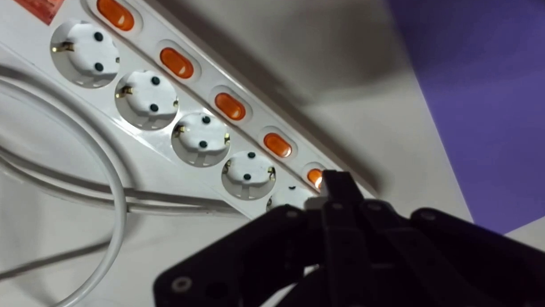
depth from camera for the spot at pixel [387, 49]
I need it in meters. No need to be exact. ~0.24 meters
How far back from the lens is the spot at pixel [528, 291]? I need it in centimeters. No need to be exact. ~9 centimeters
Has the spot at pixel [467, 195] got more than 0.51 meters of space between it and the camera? no
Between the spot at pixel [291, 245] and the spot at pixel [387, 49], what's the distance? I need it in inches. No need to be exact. ~7 inches
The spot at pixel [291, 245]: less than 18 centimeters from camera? yes
